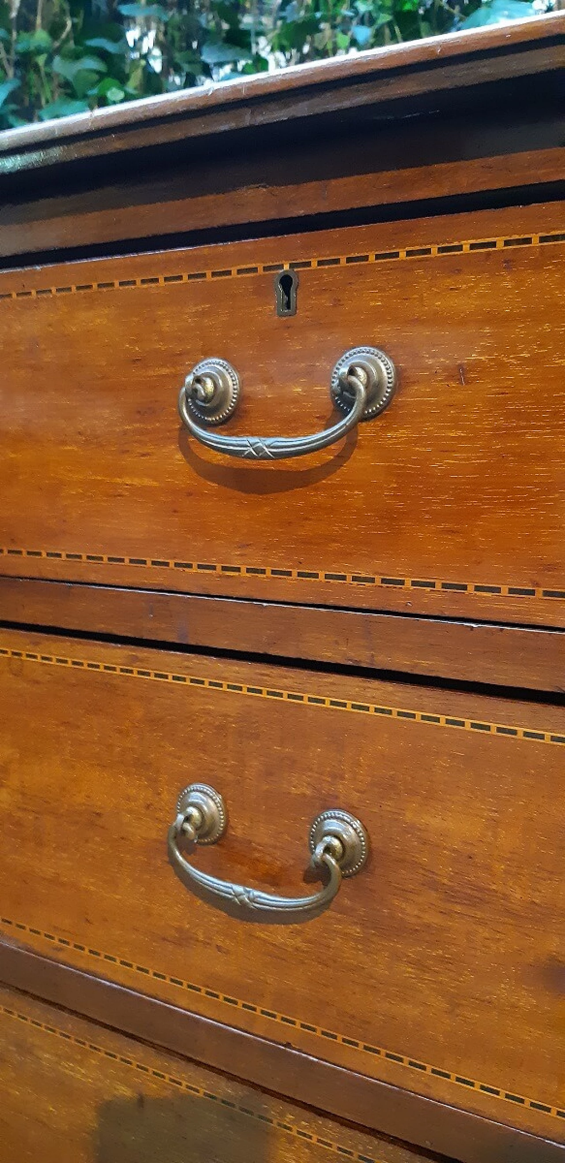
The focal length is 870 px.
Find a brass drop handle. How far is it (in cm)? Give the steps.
Position in the image: (347, 392)
Edges: (182, 418), (393, 390)
Apparent size = sqrt((393 - 182)**2 + (418 - 390)**2) = 213 px
Physical size ~ 11.5 cm
Depth = focal length * physical size / apparent size = 870 * 11.5 / 213 = 47.0 cm
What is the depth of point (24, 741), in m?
0.603
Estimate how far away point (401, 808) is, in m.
0.486
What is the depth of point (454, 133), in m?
0.436
